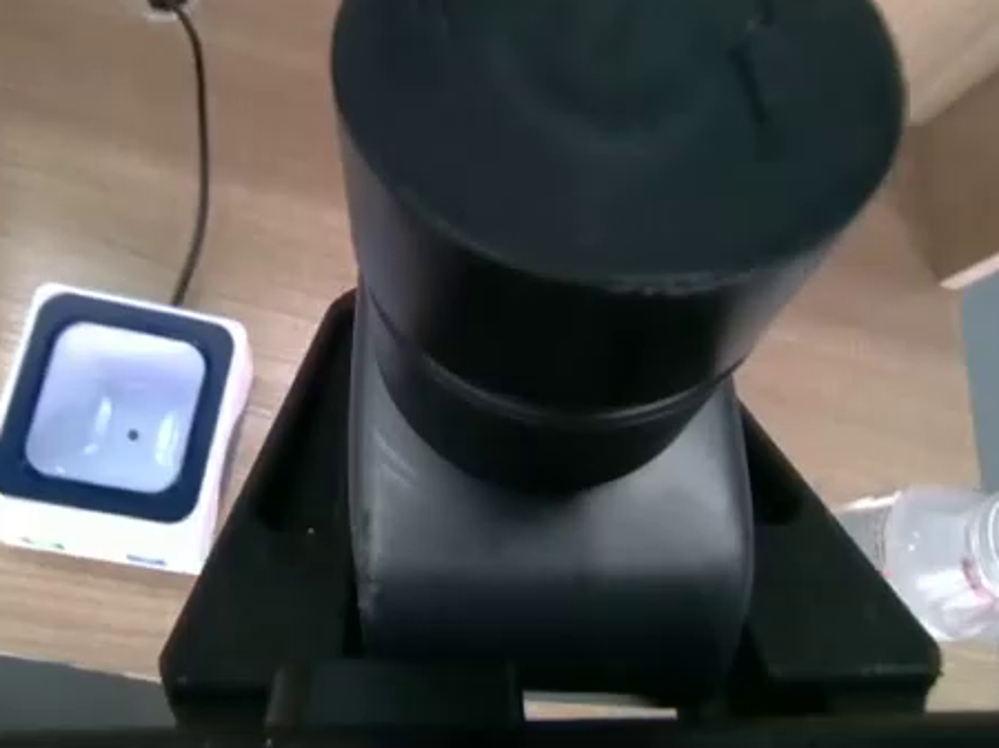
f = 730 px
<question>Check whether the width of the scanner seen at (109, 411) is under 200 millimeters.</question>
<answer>Yes</answer>
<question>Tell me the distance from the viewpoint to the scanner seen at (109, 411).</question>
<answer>About 32.2 centimeters</answer>
